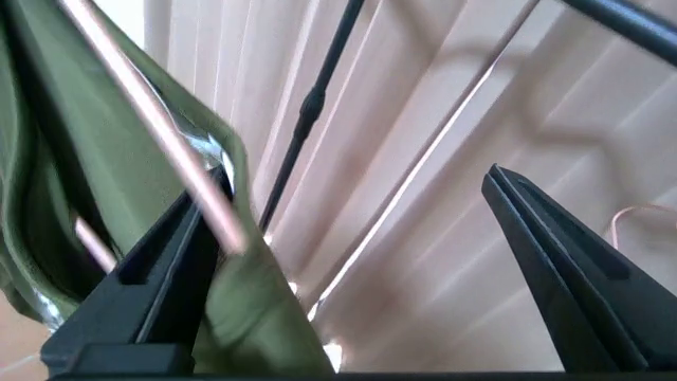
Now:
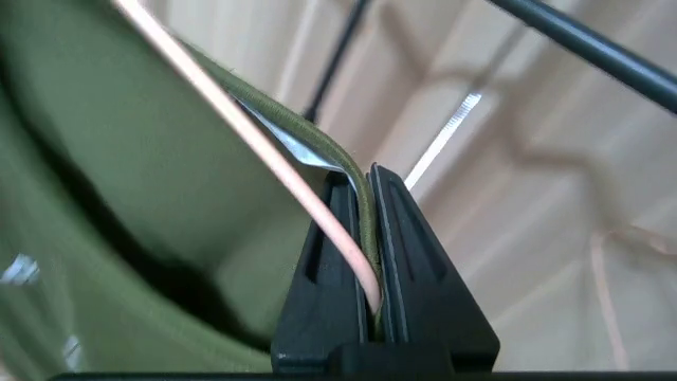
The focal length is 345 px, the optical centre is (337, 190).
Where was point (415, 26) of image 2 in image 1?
[425, 0]
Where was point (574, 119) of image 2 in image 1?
[593, 94]
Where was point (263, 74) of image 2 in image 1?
[273, 57]
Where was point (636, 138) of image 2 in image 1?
[659, 112]
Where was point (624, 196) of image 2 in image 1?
[644, 174]
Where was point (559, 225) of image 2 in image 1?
[574, 205]
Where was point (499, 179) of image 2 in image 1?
[513, 158]
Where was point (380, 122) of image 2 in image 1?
[390, 101]
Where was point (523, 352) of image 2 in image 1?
[534, 332]
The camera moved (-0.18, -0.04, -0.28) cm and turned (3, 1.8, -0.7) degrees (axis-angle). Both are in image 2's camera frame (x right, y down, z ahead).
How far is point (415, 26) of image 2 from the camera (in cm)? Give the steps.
Same point in image 1: (425, 0)
Lens distortion: small
Corrected for the turn = (425, 0) rotated by (-3, -1.8, 0.7) degrees = (413, 25)
Shift in x = 413 - 415 = -2 px, too small to triangulate
Depth ~ 51.3 cm
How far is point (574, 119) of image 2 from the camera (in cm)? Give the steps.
Same point in image 1: (593, 94)
Lens distortion: small
Corrected for the turn = (593, 94) rotated by (-3, -1.8, 0.7) degrees = (575, 118)
Shift in x = 575 - 574 = 1 px, too small to triangulate
Depth ~ 44.5 cm
